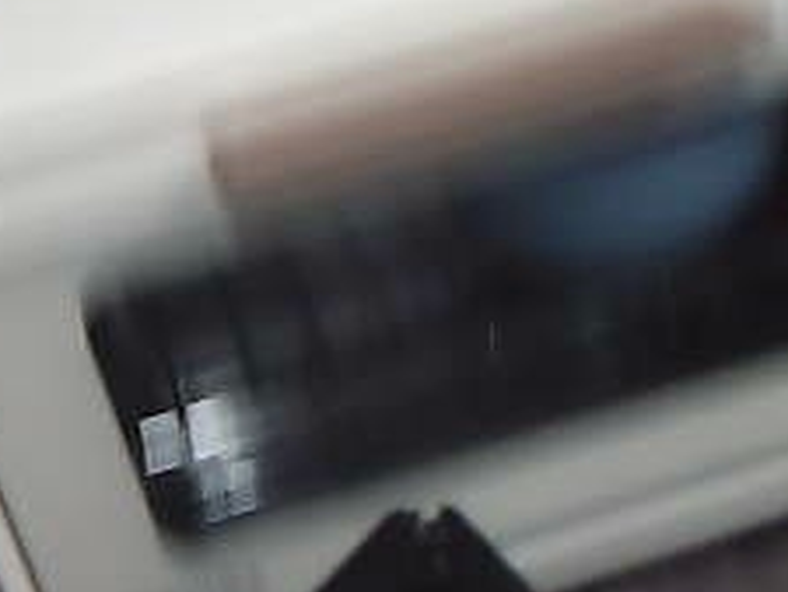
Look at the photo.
the beige bar handle size along longest axis: 0.143 m
